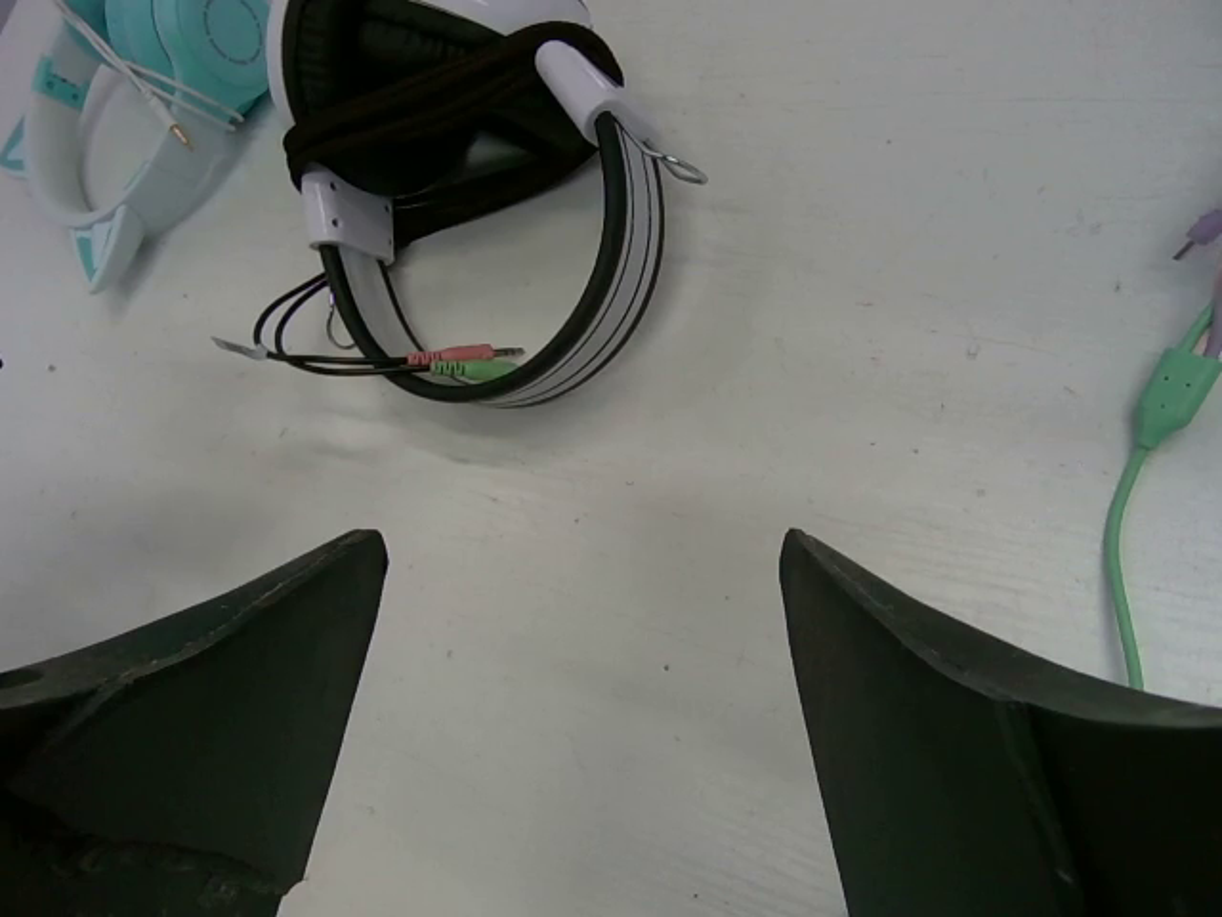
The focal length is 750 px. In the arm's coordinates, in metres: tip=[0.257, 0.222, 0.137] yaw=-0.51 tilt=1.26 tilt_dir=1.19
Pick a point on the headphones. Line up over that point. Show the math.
Headphones: pixel (388, 86)
Spot straight below the gripper: (728, 630)
Offset right in the picture ≈ -0.094 m
Offset up in the picture ≈ 0.189 m
Picture right, in the arm's axes = (cos(yaw), sin(yaw)) = (cos(-0.51), sin(-0.51)) = (0.873, -0.488)
Picture up, in the arm's axes = (-sin(yaw), cos(yaw)) = (0.488, 0.873)
Move = offset right × picture right + offset up × picture up = -0.094 × (0.873, -0.488) + 0.189 × (0.488, 0.873) = (0.010, 0.211) m
Target = tip + move = (0.257, 0.222) + (0.010, 0.211) = (0.267, 0.433) m
Distance to move = √(0.010² + 0.211²) = 0.211 m
Lined up to begin with (within 0.02 m)? 0.211 ≥ 0.02, so no
